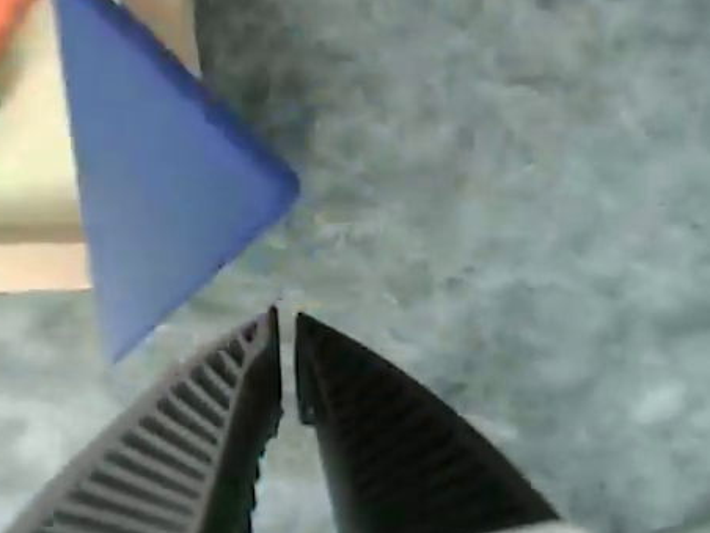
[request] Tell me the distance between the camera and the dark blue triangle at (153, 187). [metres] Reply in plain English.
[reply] Approximately 0.104 m.
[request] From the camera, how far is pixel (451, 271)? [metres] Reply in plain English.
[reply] Roughly 0.135 m.
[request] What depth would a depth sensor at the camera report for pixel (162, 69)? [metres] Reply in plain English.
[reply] Depth: 0.098 m.
